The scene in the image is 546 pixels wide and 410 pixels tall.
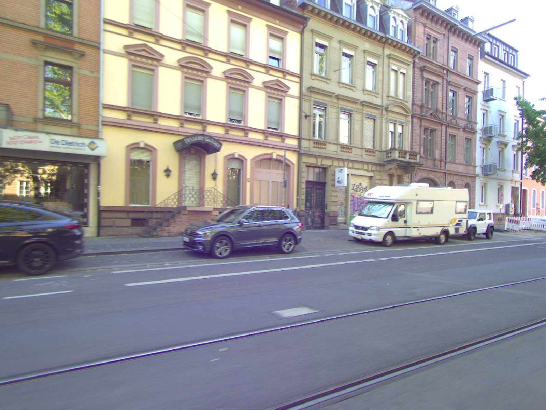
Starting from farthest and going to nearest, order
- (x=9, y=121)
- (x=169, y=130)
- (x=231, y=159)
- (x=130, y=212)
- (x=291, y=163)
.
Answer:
(x=291, y=163) > (x=231, y=159) > (x=169, y=130) > (x=130, y=212) > (x=9, y=121)

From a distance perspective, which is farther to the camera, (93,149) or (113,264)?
(93,149)

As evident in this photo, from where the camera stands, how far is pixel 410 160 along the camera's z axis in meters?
24.5

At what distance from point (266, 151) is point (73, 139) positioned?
9950 mm

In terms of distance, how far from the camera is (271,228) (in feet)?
39.1

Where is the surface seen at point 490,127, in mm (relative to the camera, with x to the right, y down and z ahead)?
(20040, -6896, 32307)

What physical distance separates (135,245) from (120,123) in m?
5.99

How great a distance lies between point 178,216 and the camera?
15.0 m

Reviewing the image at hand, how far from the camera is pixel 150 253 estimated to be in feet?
35.3

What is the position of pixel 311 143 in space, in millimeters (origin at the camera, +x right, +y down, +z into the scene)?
(2331, -3622, 20829)

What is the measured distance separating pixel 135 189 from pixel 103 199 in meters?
1.70

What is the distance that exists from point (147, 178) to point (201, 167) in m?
2.74

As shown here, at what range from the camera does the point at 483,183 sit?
33374 millimetres

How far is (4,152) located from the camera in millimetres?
12250

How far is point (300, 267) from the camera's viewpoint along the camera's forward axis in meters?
8.81

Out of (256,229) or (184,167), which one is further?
(184,167)

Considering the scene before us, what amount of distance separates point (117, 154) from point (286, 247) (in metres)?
8.54

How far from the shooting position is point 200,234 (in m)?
10.6

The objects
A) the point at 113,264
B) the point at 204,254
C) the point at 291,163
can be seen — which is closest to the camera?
the point at 113,264

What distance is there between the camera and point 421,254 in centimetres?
1214

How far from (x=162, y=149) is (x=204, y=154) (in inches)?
83.7

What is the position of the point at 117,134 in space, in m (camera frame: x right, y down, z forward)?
(-6.92, -3.02, 14.64)

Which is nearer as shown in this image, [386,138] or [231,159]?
[231,159]
